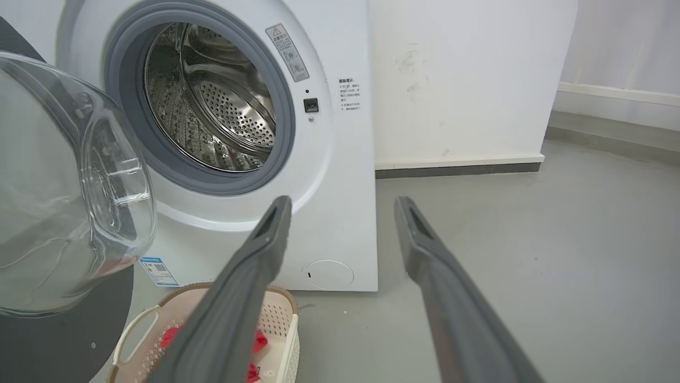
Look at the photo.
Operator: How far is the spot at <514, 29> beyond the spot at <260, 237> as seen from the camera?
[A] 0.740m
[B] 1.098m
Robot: A
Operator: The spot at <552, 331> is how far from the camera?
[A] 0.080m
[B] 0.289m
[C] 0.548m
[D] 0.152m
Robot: C
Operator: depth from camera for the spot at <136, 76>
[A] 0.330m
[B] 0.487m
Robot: B
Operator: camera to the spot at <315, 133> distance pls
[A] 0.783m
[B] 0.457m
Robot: B
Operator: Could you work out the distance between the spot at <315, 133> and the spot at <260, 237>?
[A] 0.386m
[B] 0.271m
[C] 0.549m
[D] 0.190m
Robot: A
